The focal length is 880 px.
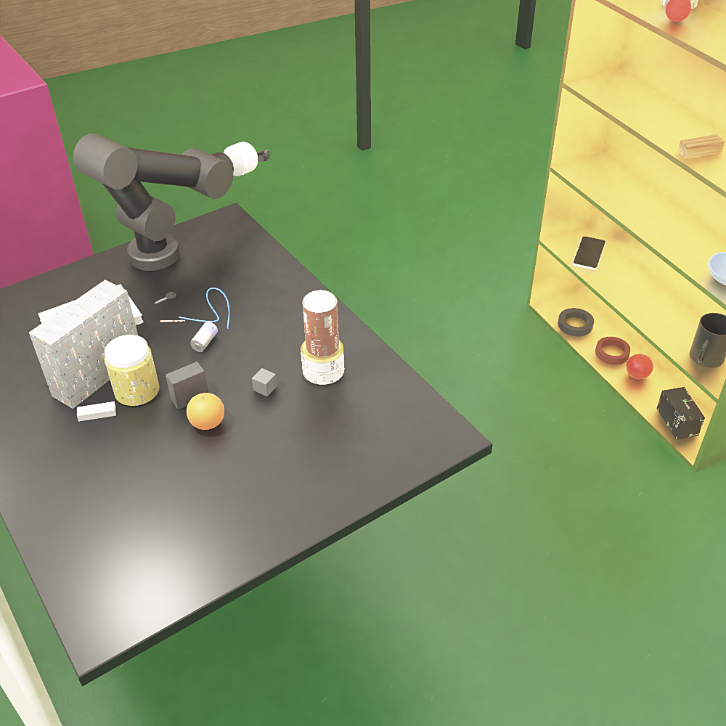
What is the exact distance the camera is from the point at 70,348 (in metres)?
1.672

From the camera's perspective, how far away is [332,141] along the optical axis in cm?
378.2

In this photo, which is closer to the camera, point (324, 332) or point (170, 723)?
point (324, 332)

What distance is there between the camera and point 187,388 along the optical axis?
1717 millimetres

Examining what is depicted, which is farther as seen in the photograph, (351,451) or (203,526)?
(351,451)

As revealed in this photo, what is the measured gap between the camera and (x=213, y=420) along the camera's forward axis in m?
1.664

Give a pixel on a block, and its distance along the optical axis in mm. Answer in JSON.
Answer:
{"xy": [96, 411], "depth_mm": 1714}

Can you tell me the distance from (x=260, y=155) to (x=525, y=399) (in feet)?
3.526

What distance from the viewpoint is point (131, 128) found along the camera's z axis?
3887mm

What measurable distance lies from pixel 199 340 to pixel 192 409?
8.73 inches

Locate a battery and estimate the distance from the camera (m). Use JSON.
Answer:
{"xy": [204, 337], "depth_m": 1.848}

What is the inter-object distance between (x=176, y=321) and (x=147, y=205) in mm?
272

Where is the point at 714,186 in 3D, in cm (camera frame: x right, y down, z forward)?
(80.9, -40.7, 203.6)

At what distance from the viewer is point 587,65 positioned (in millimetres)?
2414

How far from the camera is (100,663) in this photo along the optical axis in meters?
1.349

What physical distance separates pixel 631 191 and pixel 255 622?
154.7cm

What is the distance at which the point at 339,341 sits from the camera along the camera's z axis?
1773mm

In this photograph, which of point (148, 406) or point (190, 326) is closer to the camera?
point (148, 406)

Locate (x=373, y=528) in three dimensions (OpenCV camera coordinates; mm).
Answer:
(28, 434, 2315)
